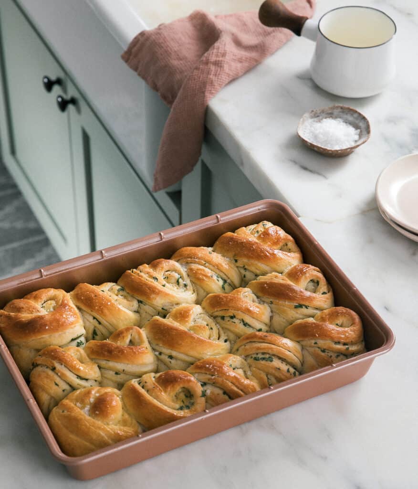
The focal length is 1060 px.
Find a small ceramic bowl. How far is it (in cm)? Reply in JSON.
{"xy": [344, 117], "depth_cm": 136.1}
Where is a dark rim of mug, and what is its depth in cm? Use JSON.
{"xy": [357, 6], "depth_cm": 143.4}
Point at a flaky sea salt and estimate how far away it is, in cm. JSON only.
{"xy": [330, 133], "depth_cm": 132.8}
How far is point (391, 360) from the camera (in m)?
1.122
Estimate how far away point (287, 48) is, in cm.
150.6
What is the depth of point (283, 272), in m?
1.133
